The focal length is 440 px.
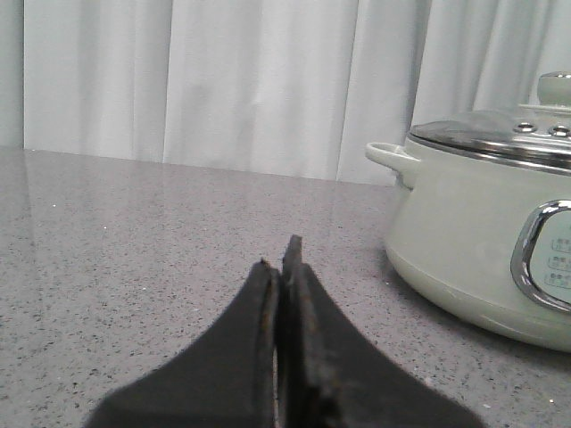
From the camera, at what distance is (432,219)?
1.099 feet

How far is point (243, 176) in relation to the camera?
0.760 m

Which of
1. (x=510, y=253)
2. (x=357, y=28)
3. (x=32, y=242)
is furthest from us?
(x=357, y=28)

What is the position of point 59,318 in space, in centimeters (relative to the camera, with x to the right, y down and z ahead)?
(-15.5, 8.5, 30.2)

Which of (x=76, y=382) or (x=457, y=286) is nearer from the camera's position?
(x=76, y=382)

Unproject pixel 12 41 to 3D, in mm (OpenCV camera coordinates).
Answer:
(-464, -259, 746)

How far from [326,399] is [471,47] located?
2.550 ft

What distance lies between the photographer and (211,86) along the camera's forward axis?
756mm

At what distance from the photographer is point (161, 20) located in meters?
0.726

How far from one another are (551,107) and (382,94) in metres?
0.416

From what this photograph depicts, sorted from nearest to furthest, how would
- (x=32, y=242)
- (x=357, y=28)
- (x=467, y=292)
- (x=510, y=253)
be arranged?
(x=510, y=253), (x=467, y=292), (x=32, y=242), (x=357, y=28)

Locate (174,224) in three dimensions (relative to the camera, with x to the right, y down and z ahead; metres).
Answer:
(-0.128, 0.034, 0.501)

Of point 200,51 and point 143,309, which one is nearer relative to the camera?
point 143,309

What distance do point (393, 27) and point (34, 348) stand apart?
66.7 cm

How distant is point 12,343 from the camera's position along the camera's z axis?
0.272 m

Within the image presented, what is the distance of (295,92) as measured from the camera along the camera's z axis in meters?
0.760

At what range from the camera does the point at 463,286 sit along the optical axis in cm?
31.6

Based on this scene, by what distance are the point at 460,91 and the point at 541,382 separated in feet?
1.871

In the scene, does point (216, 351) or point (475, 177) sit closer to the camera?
point (216, 351)

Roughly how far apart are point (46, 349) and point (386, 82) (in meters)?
0.637

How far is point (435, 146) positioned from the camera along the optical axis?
33.5 cm

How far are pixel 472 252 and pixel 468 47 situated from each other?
1.742ft

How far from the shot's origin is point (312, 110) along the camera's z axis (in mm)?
766
